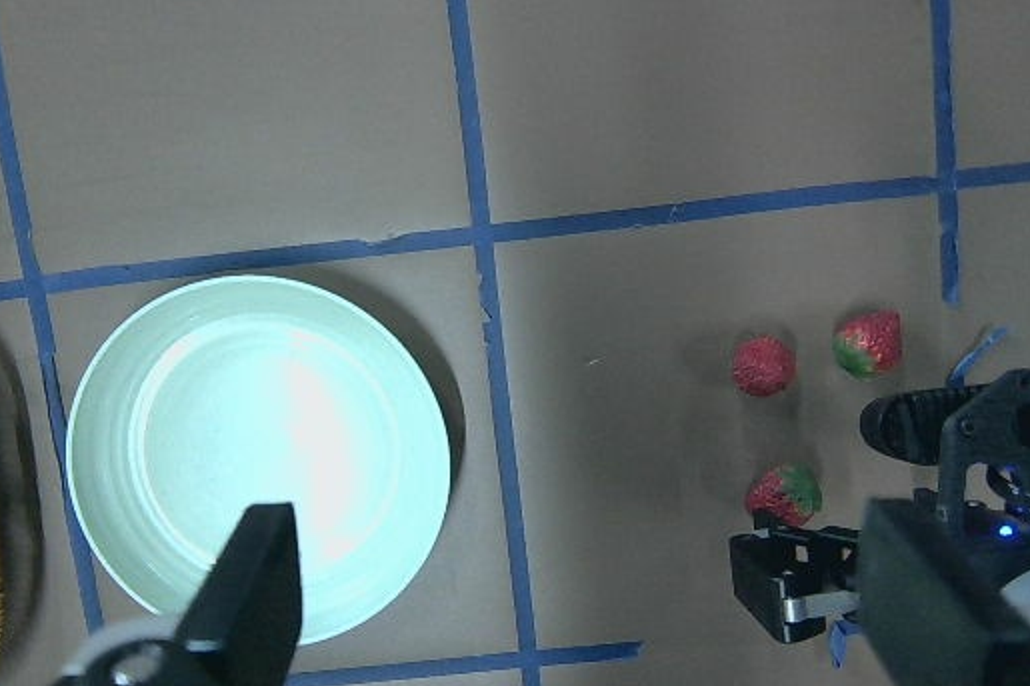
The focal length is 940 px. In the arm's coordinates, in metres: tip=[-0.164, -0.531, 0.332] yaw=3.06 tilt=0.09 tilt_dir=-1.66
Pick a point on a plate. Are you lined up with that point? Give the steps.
Plate: at (247, 391)
Going straight down, the gripper lands at: (547, 296)
Offset right in the image ~ -0.159 m
Offset up in the image ~ -0.048 m
Image right, in the arm's axes = (cos(yaw), sin(yaw)) = (cos(3.06), sin(3.06)) = (-0.997, 0.082)
Image up, in the arm's axes = (-sin(yaw), cos(yaw)) = (-0.082, -0.997)
Move = offset right * image right + offset up * image up = -0.159 * (-0.997, 0.082) + (-0.048) * (-0.082, -0.997) = (0.162, 0.035) m
New position = tip + move = (-0.164, -0.531) + (0.162, 0.035) = (-0.002, -0.496) m
Length of the move = sqrt(0.162**2 + 0.035**2) = 0.166 m
Lined up (within 0.02 m)? 0.166 >= 0.02, so no
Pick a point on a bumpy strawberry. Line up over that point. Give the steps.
Bumpy strawberry: at (869, 341)
Going straight down, the gripper lands at: (547, 296)
Offset right in the image ~ 0.158 m
Offset up in the image ~ -0.021 m
Image right, in the arm's axes = (cos(yaw), sin(yaw)) = (cos(3.06), sin(3.06)) = (-0.997, 0.082)
Image up, in the arm's axes = (-sin(yaw), cos(yaw)) = (-0.082, -0.997)
Move = offset right * image right + offset up * image up = 0.158 * (-0.997, 0.082) + (-0.021) * (-0.082, -0.997) = (-0.156, 0.034) m
New position = tip + move = (-0.164, -0.531) + (-0.156, 0.034) = (-0.320, -0.497) m
Length of the move = sqrt((-0.156)**2 + 0.034**2) = 0.160 m
Lined up before moving (within 0.02 m)? 0.160 >= 0.02, so no
